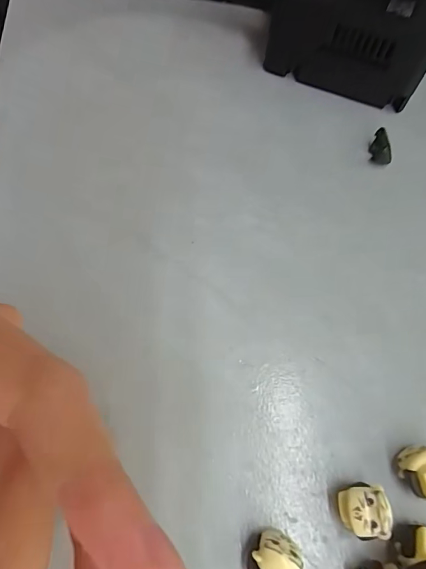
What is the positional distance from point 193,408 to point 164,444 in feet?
0.05

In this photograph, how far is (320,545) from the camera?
5.26 inches

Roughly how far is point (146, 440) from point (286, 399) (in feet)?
0.17

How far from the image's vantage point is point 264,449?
0.14 m

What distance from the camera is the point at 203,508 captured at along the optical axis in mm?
137

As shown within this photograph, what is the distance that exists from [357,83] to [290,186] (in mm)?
67

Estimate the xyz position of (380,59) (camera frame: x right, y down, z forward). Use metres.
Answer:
(0.078, -0.105, 0.187)

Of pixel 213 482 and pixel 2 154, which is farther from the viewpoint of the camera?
pixel 2 154

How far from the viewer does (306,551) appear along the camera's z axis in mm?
133

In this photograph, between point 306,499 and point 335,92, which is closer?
point 306,499

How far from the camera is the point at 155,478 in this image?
139 millimetres

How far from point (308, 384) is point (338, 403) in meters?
0.01

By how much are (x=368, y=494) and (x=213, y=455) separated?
0.05 m

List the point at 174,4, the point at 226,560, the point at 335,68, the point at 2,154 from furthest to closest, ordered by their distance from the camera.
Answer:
the point at 174,4, the point at 335,68, the point at 2,154, the point at 226,560

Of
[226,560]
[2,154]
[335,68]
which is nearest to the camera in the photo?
[226,560]

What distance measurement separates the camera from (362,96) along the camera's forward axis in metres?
0.21

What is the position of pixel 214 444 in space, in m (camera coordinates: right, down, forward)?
(0.001, 0.058, 0.144)

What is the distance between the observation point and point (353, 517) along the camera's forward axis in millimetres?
125

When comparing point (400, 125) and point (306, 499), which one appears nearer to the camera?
point (306, 499)

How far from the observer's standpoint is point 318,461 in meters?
0.14

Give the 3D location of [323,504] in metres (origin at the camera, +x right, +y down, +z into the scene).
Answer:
(0.038, 0.076, 0.138)

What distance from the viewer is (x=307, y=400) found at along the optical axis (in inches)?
5.93
